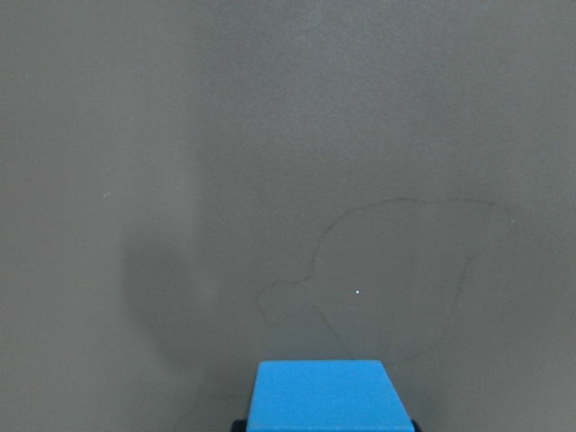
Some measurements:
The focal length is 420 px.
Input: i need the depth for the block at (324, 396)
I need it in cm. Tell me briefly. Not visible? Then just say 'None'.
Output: Roughly 13.8 cm from the viewpoint.
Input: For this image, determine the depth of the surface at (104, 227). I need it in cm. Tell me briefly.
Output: Looks like 17.3 cm.
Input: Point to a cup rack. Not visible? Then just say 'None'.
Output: None
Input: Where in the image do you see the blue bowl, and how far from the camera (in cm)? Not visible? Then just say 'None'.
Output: None
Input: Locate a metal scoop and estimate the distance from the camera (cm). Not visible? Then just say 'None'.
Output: None
